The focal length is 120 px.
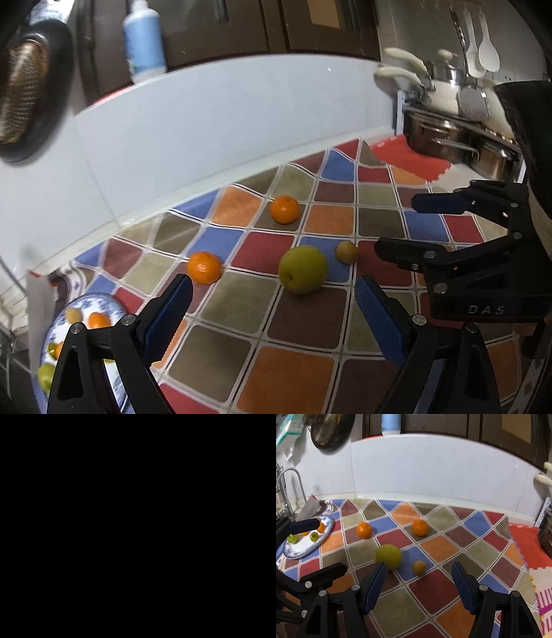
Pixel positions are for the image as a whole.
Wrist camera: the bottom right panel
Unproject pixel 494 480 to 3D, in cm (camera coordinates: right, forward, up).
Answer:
(24.4, 29.5, 14.4)

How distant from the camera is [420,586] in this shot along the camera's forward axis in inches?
7.62

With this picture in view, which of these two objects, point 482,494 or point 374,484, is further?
point 374,484

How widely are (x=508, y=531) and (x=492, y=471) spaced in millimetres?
198

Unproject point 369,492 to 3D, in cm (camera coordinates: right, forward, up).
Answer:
(-15.8, 39.6, 11.8)

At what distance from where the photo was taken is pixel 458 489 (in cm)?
34.0

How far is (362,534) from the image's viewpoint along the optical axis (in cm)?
27.6

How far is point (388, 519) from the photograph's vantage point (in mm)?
367

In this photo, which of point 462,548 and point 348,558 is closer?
point 348,558

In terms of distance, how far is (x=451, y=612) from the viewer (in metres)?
0.150

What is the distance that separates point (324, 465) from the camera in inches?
13.65

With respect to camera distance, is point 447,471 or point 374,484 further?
point 374,484

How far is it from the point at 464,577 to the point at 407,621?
0.127 m

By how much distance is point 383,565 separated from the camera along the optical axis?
0.107 m

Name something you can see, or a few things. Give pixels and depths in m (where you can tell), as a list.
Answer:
- pan (331, 424)
- red mat (526, 544)
- blue-rimmed plate (299, 554)
- faucet (283, 489)
- green apple (389, 556): 0.207 m
- small yellow fruit (419, 567): 0.204 m

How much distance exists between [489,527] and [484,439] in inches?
11.79

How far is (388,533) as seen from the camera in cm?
31.1

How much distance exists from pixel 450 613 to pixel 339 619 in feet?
0.604
